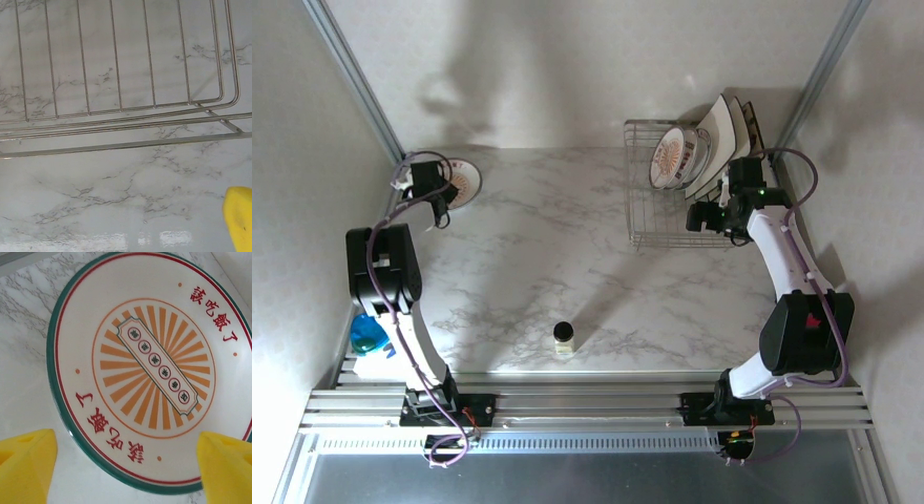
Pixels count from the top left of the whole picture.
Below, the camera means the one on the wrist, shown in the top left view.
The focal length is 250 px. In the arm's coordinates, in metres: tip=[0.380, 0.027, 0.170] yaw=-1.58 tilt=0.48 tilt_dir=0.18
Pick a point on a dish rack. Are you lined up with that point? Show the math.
Dish rack: at (88, 115)
Spot straight below the gripper: (117, 145)
Gap right in the image ≈ -0.029 m
Gap up in the image ≈ 0.030 m
Image right, in the arm's axes = (cos(yaw), sin(yaw)) = (cos(-1.58), sin(-1.58)) = (-0.009, -1.000)
Image up, in the arm's axes = (-sin(yaw), cos(yaw)) = (1.000, -0.009)
Move = gap right × image right + gap up × image up = -0.029 × (-0.009, -1.000) + 0.030 × (1.000, -0.009) = (0.030, 0.029) m
Goal = tip + move = (0.380, 0.027) + (0.030, 0.029) = (0.410, 0.056) m
Distance to move = √(0.030² + 0.029²) = 0.042 m
Lined up (within 0.02 m)? 0.042 ≥ 0.02, so no
